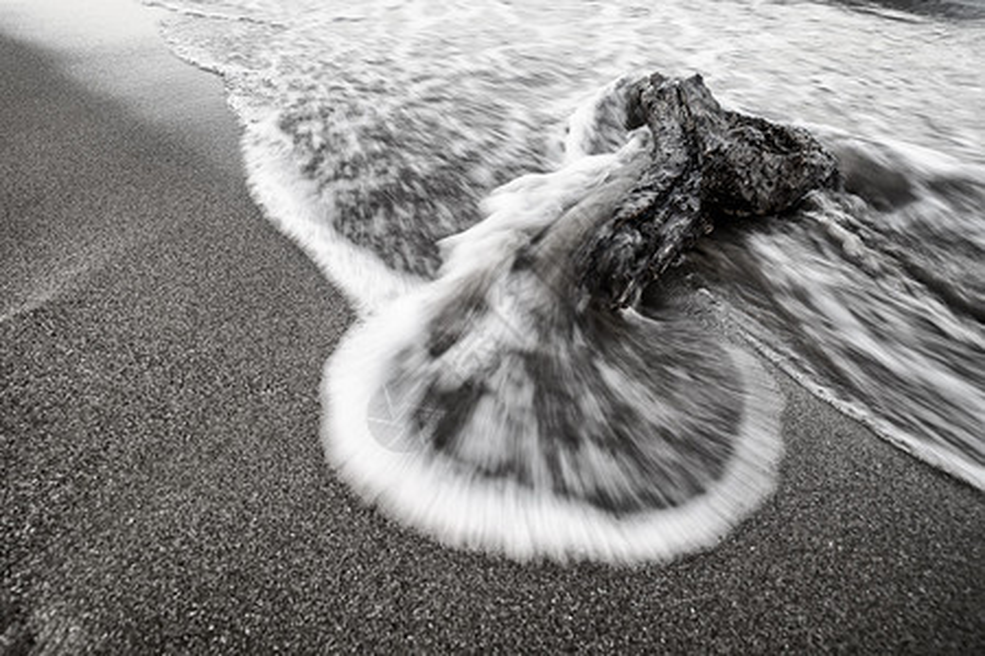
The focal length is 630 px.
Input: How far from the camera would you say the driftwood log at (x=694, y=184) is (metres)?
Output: 1.57 metres
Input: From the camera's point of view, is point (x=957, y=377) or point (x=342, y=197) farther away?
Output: point (x=342, y=197)
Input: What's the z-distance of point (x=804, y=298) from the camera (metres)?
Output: 1.52 metres
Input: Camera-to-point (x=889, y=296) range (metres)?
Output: 1.56 metres
